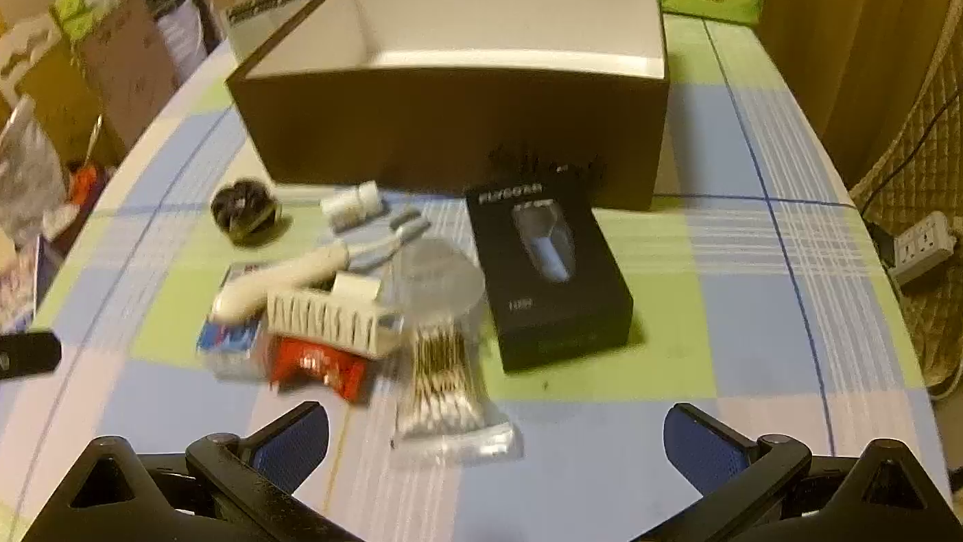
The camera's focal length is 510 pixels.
[request] Grasp planning: width of the black shaver box?
[reply] The black shaver box has a width of 0.077 m.
[request] The small white bottle or the white toothbrush located at x=241, y=300, farther from camera?
[reply] Comparing the white toothbrush located at x=241, y=300 and the small white bottle, the more distant object is the small white bottle.
[request] How far is the black shaver box from where the picture was taken?
[reply] In this image, the depth of the black shaver box is roughly 0.292 m.
